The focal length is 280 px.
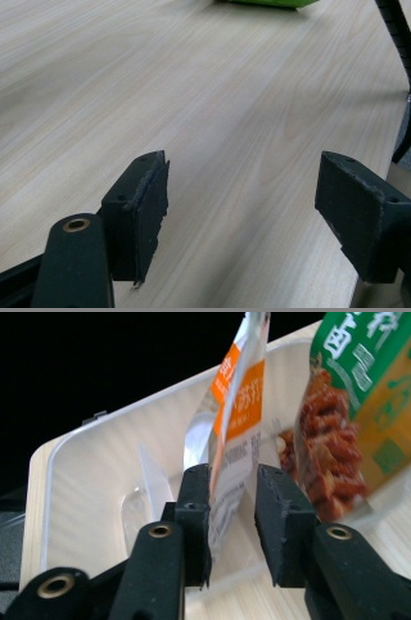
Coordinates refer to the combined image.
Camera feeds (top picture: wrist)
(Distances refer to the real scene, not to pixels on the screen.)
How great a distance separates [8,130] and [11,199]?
5.7cm

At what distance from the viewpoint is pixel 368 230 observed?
0.074 meters

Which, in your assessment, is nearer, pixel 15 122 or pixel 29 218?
pixel 29 218

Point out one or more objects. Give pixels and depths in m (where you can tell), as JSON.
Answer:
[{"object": "table", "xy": [140, 83], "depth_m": 0.226}, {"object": "black cable", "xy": [404, 53]}]

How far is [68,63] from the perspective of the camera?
239 mm

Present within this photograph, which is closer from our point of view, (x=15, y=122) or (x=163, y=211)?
(x=163, y=211)

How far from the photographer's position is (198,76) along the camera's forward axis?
232 millimetres

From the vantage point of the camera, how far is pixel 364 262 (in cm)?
7.6

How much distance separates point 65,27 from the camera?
0.269 meters

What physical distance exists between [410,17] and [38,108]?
0.381 meters

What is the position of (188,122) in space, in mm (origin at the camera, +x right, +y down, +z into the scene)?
(-12, -23, 204)

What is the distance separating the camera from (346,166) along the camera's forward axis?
89 mm

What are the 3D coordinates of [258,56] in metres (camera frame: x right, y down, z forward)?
(0.048, -0.087, 0.249)

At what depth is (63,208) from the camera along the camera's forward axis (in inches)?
6.48

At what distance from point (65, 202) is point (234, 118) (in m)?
0.123

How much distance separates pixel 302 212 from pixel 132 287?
10.2cm

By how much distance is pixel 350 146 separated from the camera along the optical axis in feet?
0.633

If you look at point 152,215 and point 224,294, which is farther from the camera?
point 224,294
